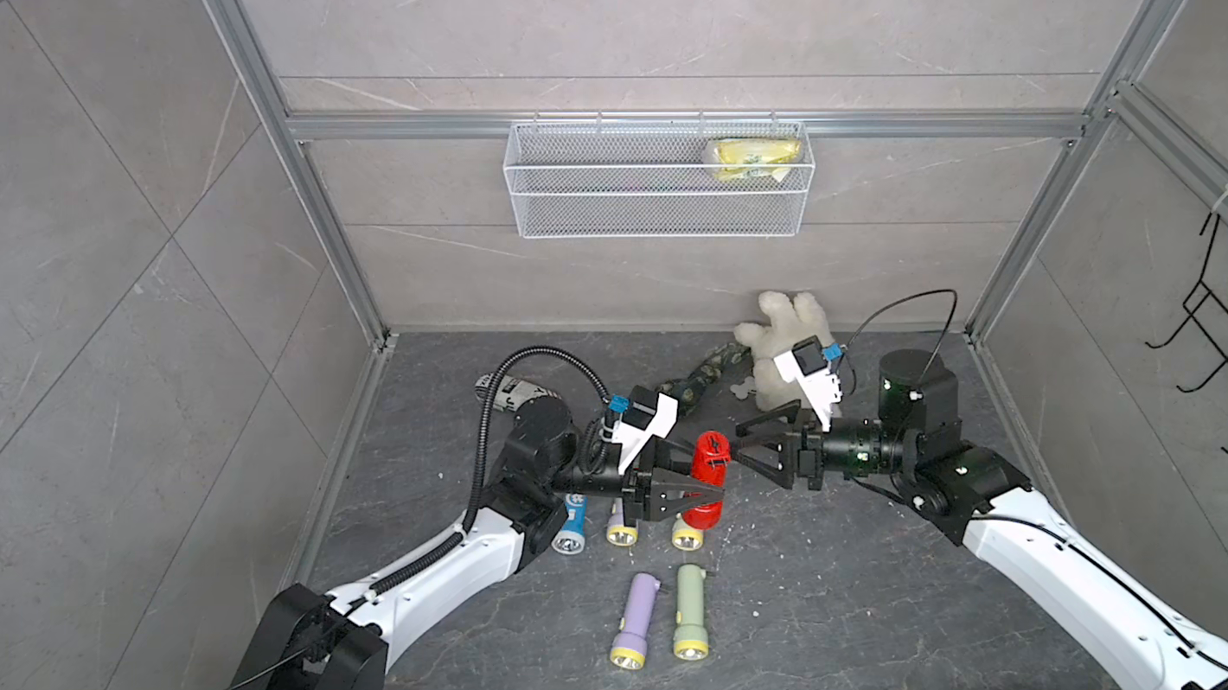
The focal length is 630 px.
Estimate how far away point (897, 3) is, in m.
0.82
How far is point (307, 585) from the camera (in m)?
0.93
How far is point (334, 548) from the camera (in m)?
0.96
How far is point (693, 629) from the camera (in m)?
0.83
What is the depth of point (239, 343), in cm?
86.1
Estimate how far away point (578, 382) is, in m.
1.15
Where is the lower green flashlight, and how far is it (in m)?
(690, 640), 0.821 m
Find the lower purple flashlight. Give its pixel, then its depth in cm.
(628, 653), 81.9 cm
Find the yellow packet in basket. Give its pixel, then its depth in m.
(736, 160), 0.868 m
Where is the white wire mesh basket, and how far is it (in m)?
(702, 178), 0.915 m
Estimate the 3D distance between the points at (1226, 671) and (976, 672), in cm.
46.5
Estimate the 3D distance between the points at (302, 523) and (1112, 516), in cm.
125.4
